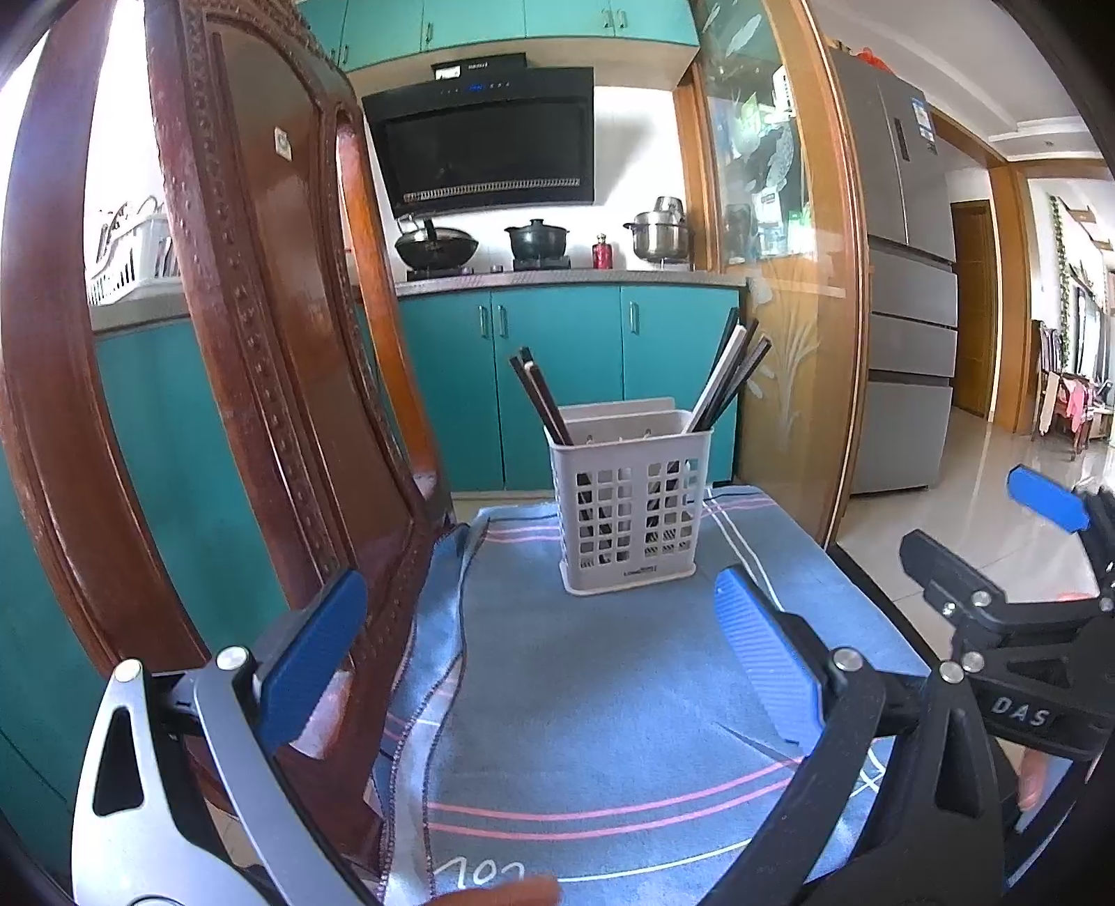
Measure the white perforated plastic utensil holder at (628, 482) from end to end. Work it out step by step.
Real size: about 17.0 cm
Edge pixels: (628, 413), (643, 584)
Size in pixels = sqrt((643 - 628)^2 + (584 - 413)^2) = 172 px
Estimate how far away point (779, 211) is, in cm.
98.3
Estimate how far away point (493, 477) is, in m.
1.52
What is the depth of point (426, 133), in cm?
132.1
